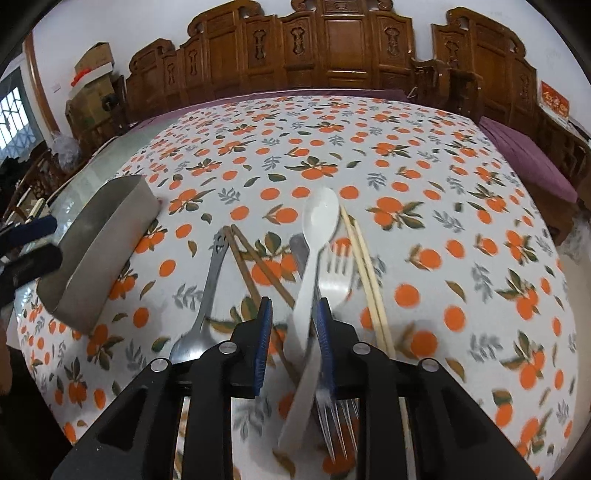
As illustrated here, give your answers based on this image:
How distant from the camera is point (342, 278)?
0.568 feet

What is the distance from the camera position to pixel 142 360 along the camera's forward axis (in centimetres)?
14.6

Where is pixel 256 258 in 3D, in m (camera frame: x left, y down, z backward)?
(0.032, 0.008, -0.195)

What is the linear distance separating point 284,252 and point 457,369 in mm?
173

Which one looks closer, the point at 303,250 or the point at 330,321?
the point at 330,321

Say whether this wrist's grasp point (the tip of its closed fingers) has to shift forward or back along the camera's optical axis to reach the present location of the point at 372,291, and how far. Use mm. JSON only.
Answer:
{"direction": "forward", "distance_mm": 34}

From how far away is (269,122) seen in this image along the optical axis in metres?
0.398

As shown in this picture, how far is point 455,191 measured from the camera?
0.222 metres

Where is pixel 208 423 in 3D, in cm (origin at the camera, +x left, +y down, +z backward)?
(2.3, 4.6, -4.4)

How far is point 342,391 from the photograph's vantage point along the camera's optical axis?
66 millimetres

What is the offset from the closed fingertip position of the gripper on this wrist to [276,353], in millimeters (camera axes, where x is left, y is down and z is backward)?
(14, 36, -16)

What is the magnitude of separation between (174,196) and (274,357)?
25.3 centimetres

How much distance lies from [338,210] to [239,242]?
0.098 metres

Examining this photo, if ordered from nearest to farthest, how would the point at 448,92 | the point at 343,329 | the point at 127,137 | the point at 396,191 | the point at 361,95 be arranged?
the point at 343,329 → the point at 396,191 → the point at 448,92 → the point at 127,137 → the point at 361,95

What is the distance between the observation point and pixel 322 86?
0.952 metres

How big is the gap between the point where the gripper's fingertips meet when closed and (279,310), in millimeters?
39

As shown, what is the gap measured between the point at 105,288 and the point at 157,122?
57.36 inches

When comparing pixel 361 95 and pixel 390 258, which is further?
pixel 361 95

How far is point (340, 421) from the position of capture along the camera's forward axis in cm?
11.1

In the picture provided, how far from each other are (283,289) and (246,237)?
2.71 inches

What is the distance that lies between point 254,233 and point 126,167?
1.505ft

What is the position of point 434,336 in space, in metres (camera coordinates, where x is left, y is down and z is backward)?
(-0.102, 0.063, -0.134)

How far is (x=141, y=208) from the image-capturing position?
0.757 feet

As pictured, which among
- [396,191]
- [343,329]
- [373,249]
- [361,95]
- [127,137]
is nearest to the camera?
[343,329]

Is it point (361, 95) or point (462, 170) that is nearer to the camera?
point (462, 170)

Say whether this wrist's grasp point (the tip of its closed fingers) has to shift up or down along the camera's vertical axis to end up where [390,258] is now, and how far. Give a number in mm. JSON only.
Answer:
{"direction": "up", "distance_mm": 29}

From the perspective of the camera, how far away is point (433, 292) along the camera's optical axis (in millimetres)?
155
